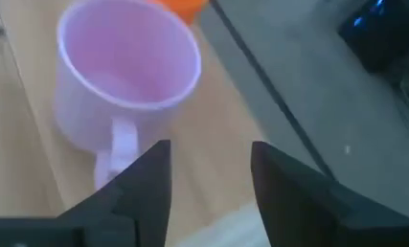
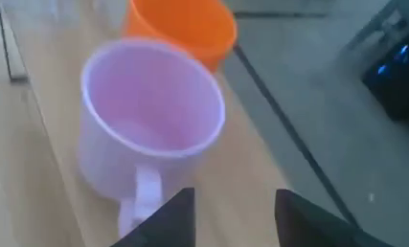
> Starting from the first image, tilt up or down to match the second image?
up
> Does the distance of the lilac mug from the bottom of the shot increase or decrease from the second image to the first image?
increase
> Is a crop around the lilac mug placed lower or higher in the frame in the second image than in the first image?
lower
